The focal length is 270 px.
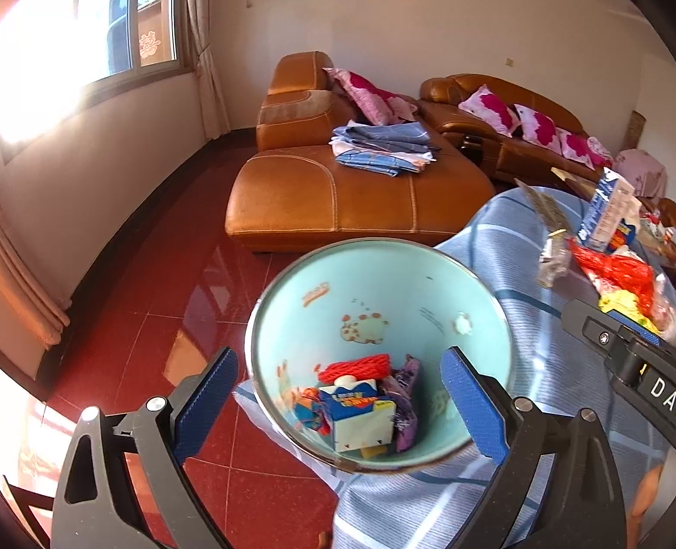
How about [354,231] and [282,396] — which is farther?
[354,231]

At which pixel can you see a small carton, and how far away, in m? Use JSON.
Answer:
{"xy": [355, 408], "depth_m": 0.260}

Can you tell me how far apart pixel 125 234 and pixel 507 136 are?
2.706 metres

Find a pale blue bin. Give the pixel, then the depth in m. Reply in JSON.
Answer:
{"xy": [425, 269], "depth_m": 0.277}

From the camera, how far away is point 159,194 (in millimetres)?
1503

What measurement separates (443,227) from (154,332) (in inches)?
43.77

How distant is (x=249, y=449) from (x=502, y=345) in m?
0.698

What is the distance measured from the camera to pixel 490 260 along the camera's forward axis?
252 millimetres

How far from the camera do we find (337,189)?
0.825 metres

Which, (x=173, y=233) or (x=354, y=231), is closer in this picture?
(x=354, y=231)

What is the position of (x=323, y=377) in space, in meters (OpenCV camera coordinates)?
(-0.020, 0.144, 0.357)

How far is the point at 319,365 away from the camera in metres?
0.370

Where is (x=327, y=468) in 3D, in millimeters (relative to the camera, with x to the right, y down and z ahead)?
(-16, 278, 312)

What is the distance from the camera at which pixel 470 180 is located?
2.813 feet

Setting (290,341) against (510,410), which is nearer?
(510,410)

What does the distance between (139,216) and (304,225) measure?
4.177 feet

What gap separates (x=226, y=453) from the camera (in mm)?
574

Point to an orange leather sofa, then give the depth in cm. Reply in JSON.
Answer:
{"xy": [351, 195], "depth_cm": 81.7}

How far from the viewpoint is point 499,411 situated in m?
0.062

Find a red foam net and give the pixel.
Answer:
[354, 366]

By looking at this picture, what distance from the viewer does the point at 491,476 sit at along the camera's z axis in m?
0.153

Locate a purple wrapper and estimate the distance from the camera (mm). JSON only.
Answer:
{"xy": [407, 385], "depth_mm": 331}
